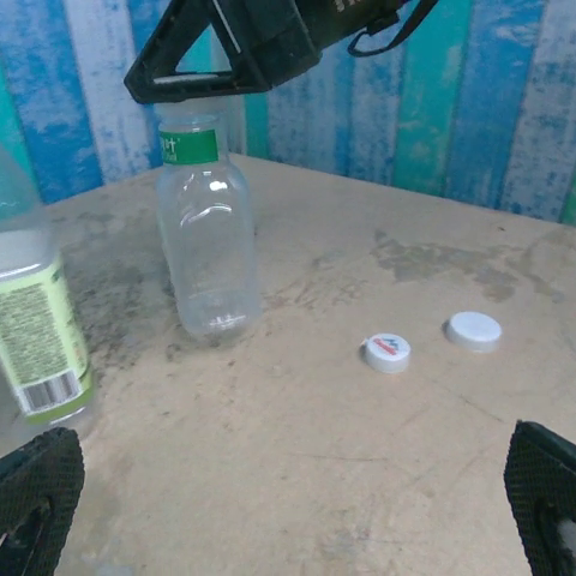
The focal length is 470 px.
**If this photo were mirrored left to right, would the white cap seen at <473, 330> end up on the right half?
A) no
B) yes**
A)

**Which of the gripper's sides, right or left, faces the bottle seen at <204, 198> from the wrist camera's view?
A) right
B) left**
B)

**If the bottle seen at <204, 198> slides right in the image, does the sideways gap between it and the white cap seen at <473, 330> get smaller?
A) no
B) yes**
B)

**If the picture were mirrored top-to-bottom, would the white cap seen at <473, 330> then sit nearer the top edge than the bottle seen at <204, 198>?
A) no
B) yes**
B)

